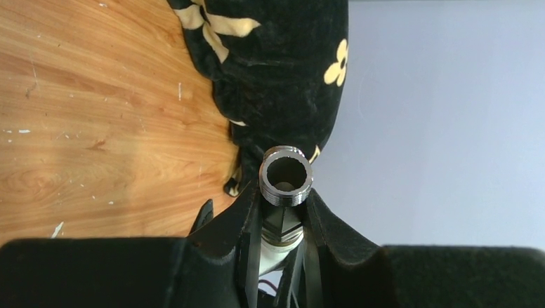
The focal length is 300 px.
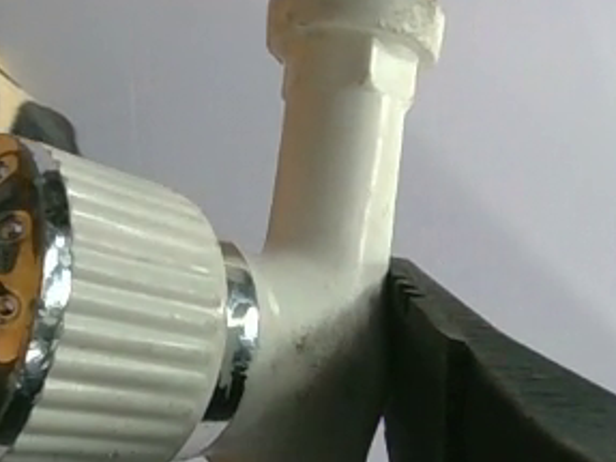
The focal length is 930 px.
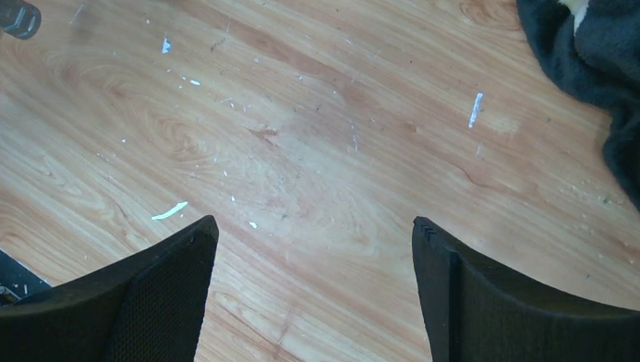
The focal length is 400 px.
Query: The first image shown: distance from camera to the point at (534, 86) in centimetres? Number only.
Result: 69.8
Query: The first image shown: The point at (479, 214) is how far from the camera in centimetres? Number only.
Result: 71.8
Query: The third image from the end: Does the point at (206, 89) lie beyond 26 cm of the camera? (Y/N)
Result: Y.
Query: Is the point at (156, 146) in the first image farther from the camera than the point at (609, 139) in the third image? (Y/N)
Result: Y.
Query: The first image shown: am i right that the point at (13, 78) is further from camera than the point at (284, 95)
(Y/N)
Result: N.
